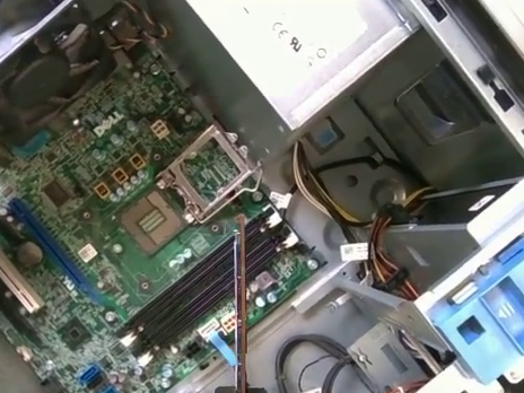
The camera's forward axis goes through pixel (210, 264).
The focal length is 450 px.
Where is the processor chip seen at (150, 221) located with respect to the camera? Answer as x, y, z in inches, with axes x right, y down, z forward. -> (-1.9, -1.4, 14.4)
